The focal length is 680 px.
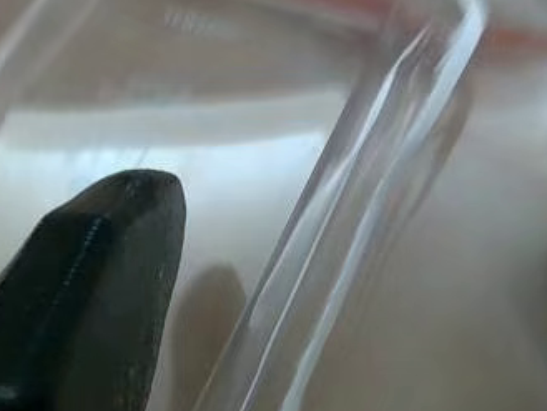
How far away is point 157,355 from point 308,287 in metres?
0.02

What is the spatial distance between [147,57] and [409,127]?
5.6 centimetres

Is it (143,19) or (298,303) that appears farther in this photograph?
(143,19)

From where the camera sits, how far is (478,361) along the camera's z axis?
0.10 metres

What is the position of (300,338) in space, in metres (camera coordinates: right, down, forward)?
(0.004, 0.020, 0.102)

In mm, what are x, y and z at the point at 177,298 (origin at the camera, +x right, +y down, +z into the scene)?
(-15, 14, 110)

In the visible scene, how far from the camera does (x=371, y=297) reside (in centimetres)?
10.4

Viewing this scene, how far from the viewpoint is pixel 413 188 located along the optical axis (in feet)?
0.36

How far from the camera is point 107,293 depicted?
7.2cm

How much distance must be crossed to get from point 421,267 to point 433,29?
0.05 metres

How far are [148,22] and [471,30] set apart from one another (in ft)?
0.22

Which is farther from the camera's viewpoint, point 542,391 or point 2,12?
point 2,12

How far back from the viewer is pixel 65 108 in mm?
135

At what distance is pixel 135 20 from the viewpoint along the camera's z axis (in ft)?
0.47

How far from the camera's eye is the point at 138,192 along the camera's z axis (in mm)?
93

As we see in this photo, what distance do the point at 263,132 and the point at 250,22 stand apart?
0.090 ft

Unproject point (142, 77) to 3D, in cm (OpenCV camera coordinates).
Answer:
(-2.6, -2.6, 13.5)

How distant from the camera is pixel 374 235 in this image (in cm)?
10.8

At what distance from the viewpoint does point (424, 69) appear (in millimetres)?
121

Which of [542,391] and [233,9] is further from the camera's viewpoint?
[233,9]
